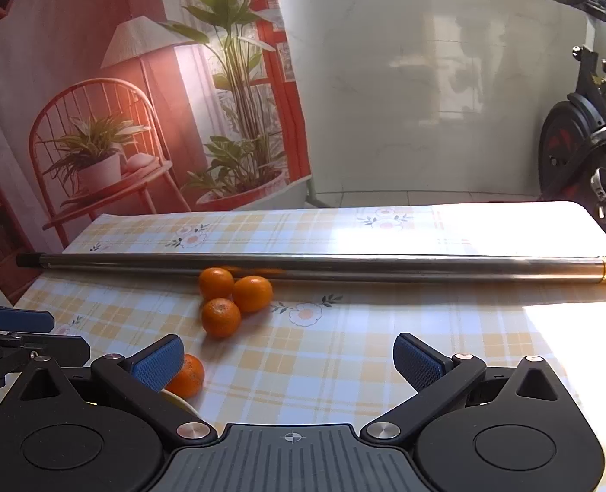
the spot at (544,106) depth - 99 centimetres
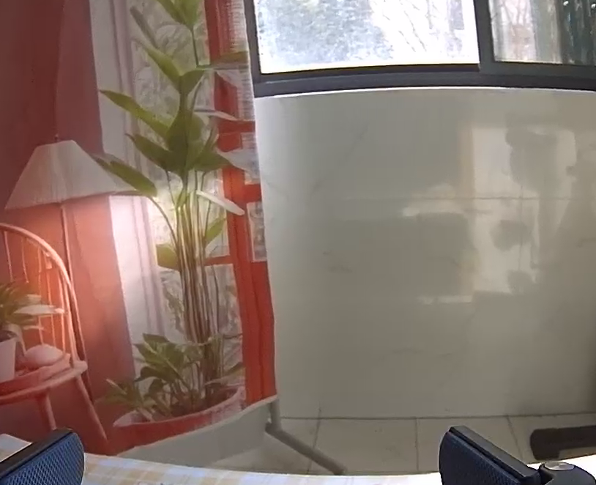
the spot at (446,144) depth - 145 centimetres
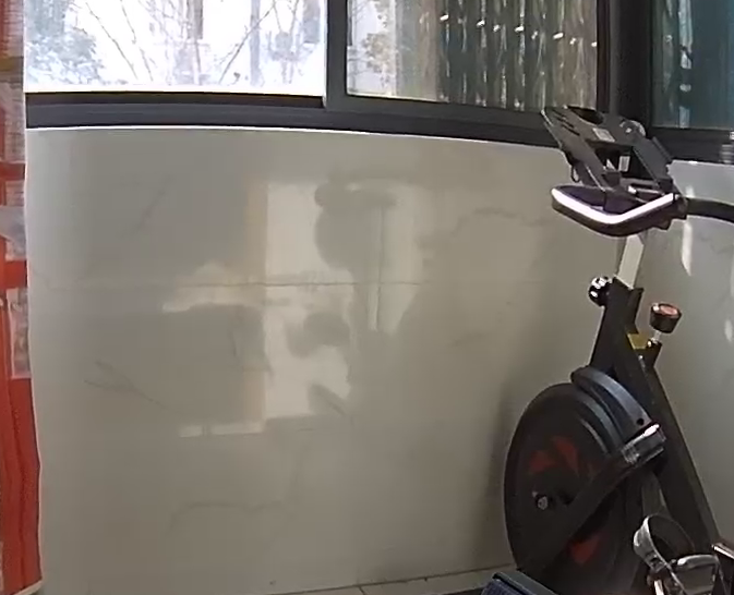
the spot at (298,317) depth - 162 centimetres
